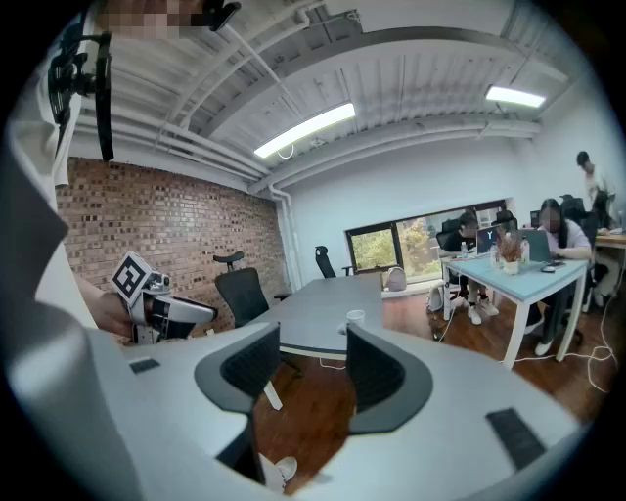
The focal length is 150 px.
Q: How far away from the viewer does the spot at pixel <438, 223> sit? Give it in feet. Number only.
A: 7.1
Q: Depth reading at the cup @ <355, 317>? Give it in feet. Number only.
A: 1.9
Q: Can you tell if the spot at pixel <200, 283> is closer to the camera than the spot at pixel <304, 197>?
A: Yes.
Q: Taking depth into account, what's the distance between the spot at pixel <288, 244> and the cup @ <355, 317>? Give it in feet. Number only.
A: 8.0
